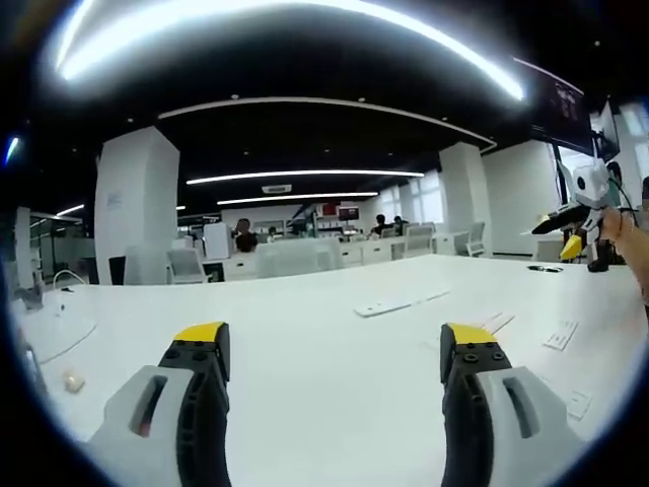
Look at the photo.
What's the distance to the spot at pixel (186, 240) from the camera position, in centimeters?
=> 239.4 cm
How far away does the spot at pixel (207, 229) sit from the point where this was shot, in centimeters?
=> 219.8 cm
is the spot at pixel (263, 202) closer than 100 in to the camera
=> No
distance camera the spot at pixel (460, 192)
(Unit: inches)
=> 143.4 in
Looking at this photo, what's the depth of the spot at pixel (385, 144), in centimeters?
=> 382.8 cm
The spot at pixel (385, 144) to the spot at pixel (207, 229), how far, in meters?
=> 3.492 m
